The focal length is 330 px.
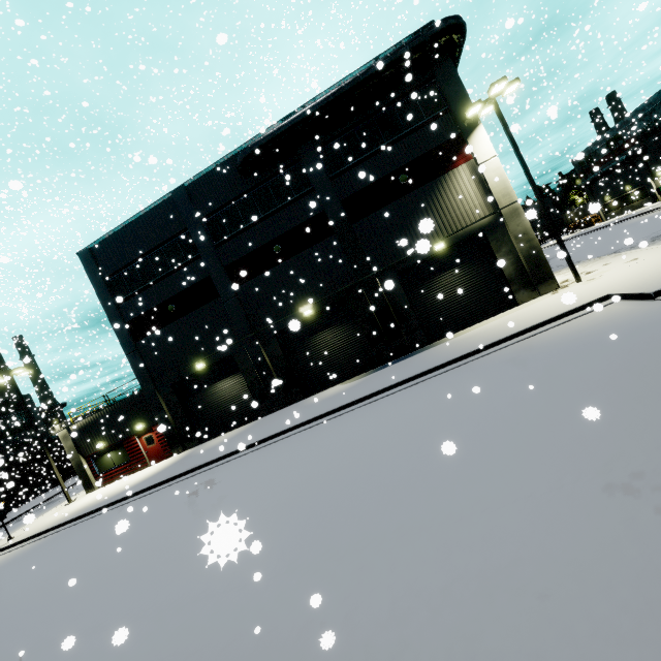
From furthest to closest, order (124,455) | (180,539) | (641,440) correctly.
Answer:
(124,455) > (180,539) > (641,440)

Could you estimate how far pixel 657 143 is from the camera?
37.7 m

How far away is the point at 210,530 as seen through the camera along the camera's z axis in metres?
1.02

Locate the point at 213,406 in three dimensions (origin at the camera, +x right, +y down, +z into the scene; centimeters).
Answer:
(-769, 498, 2169)

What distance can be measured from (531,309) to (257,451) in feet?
45.0

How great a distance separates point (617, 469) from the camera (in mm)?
4406

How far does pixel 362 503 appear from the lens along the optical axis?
21.2 ft

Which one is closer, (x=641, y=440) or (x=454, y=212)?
(x=641, y=440)

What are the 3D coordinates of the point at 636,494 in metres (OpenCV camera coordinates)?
(3.64, 1.95, 3.93)

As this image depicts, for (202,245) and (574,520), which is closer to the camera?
(574,520)

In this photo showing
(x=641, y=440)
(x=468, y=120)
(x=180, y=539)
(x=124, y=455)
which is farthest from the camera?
(x=124, y=455)

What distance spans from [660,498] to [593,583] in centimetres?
140

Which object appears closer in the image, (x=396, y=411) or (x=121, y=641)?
(x=121, y=641)

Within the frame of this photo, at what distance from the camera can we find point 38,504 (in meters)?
33.0

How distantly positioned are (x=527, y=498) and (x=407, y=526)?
1815mm

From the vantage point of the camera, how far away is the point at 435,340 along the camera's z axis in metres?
18.6

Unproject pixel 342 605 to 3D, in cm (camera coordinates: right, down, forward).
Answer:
(16, 361, 434)

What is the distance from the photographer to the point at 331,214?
18516 millimetres

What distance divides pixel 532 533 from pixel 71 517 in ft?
72.5

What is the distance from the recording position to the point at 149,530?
424 inches

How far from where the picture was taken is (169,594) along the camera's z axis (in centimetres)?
652

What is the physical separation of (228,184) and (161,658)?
2039 centimetres

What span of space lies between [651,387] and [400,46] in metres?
18.1
